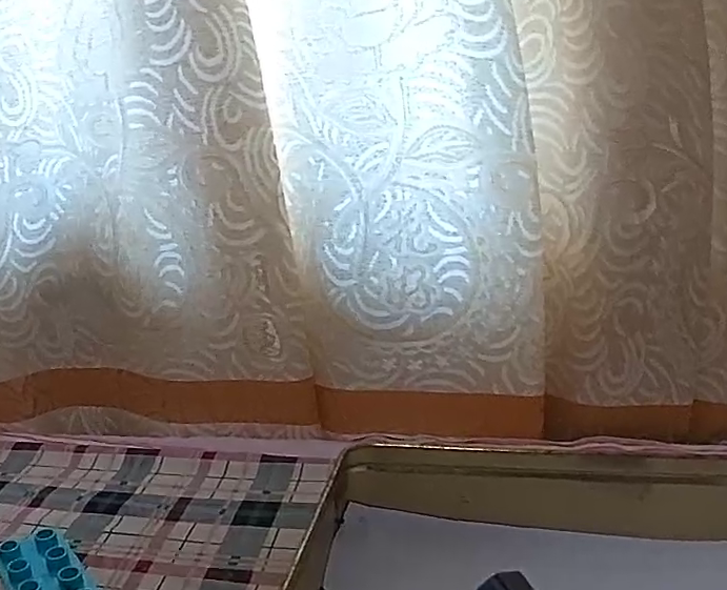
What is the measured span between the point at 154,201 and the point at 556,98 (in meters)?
0.245

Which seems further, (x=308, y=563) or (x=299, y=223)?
(x=299, y=223)

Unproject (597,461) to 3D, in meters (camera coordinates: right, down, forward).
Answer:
(0.110, 0.071, 0.278)

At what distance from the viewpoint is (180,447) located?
0.378 metres

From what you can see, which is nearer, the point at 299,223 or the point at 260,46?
the point at 260,46

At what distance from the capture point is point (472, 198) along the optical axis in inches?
13.88

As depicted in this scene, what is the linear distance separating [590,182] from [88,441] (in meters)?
0.355

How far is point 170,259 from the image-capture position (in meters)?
0.376

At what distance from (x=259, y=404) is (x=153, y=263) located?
4.41 inches

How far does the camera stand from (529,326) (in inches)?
14.86

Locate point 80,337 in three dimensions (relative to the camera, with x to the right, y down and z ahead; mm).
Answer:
(-199, 27, 426)

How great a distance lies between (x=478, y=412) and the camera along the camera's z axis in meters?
0.396

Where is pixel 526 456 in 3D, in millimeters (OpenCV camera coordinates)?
(76, 70, 282)

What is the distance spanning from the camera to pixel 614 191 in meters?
0.360

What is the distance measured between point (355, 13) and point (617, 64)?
5.93 inches

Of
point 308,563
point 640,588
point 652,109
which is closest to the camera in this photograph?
point 308,563

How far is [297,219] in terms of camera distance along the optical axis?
1.245 feet

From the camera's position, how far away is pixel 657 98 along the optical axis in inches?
13.28

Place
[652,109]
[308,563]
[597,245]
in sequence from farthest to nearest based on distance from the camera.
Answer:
[597,245] → [652,109] → [308,563]

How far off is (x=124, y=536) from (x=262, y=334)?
14.8cm

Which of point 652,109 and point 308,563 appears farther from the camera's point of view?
point 652,109

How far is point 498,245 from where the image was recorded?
1.182 ft

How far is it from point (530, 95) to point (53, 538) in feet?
1.089
